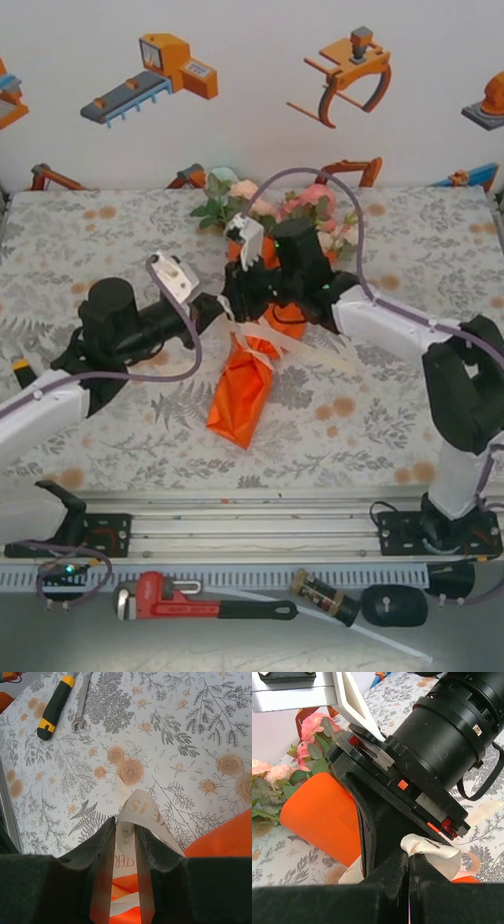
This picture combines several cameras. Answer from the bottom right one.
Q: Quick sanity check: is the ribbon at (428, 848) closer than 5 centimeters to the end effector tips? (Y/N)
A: Y
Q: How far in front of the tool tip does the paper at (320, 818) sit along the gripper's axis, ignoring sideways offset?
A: 12.7 centimeters
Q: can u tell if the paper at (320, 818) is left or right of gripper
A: left
